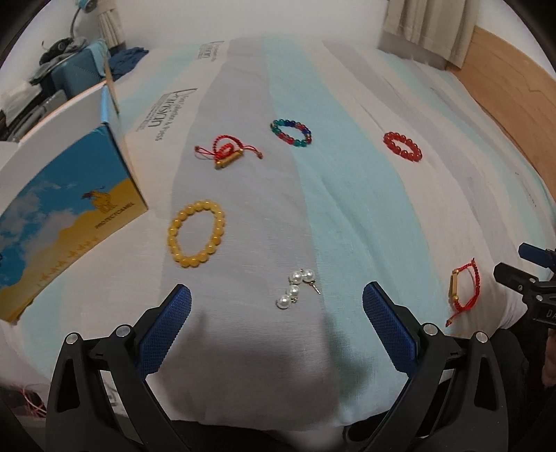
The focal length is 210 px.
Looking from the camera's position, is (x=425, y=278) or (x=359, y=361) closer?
(x=359, y=361)

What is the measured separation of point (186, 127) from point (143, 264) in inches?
9.53

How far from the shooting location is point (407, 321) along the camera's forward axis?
0.071m

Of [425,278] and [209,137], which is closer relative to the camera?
[425,278]

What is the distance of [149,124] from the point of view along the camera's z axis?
325 millimetres

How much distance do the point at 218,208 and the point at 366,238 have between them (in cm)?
15.5

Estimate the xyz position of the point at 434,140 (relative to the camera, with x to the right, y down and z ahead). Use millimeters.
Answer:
(346, -191, 343)

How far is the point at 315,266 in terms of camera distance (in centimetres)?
18.9

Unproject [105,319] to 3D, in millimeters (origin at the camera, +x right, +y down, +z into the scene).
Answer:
(-165, 87, 143)

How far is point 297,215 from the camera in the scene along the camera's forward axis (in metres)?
0.217

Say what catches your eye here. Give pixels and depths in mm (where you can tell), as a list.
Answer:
- knotted red cord bracelet (228, 154)
- multicoloured bead bracelet (291, 133)
- pearl earrings (295, 290): 174 mm
- yellow bead bracelet (196, 233)
- open blue-and-yellow box (70, 215)

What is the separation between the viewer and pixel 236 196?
0.226 metres

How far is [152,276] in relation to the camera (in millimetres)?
173

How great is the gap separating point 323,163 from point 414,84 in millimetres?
817

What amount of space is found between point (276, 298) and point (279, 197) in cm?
10.9

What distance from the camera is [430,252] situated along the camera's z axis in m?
0.201

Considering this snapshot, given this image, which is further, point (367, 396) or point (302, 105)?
point (302, 105)

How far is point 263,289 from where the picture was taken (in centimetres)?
17.5
